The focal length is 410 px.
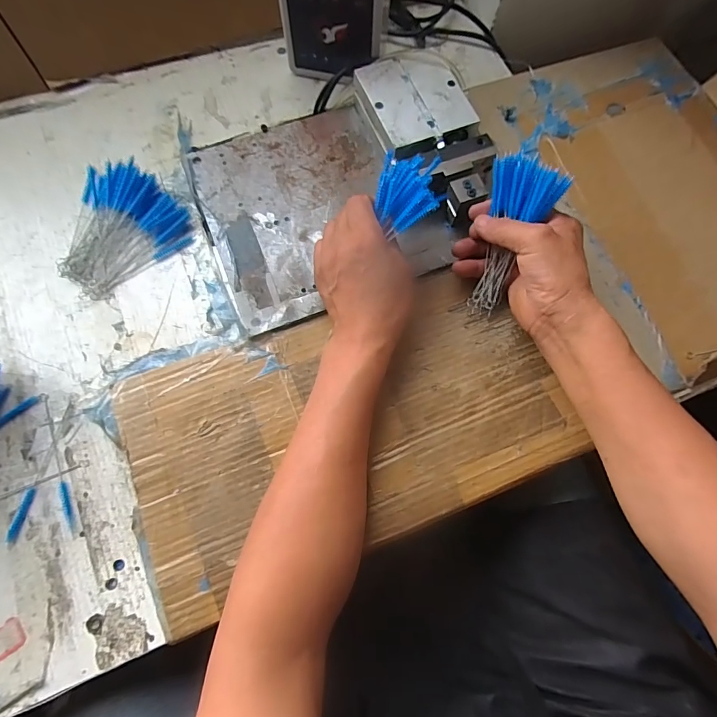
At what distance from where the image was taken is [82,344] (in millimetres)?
388

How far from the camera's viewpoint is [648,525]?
30.0cm

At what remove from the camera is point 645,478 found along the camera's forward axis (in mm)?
296

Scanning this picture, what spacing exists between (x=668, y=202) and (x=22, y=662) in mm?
738

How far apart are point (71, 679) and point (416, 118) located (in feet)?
1.88

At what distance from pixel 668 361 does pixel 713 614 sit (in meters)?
0.22

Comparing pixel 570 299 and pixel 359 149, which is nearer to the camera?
pixel 570 299

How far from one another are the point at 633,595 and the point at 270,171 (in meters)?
0.56

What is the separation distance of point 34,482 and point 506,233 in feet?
1.50

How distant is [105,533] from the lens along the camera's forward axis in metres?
0.34

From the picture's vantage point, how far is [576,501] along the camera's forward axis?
0.42 meters

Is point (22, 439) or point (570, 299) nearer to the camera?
point (570, 299)

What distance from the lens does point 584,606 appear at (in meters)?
0.39

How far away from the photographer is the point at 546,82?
49.7 centimetres

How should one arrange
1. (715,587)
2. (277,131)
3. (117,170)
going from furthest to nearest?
(277,131), (117,170), (715,587)

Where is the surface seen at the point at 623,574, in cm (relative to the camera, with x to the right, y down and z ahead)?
(25.7, 21.0, 39.3)

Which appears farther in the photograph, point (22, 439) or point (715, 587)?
point (22, 439)

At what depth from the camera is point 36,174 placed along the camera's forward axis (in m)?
0.45

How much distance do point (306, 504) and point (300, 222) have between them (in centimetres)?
27.9

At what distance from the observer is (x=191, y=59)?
50.0 centimetres

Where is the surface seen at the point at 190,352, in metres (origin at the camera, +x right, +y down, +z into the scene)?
(-0.160, -0.006, 0.385)

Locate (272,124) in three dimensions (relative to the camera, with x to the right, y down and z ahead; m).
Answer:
(-0.099, -0.269, 0.466)

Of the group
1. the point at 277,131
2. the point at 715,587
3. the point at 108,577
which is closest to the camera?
the point at 715,587
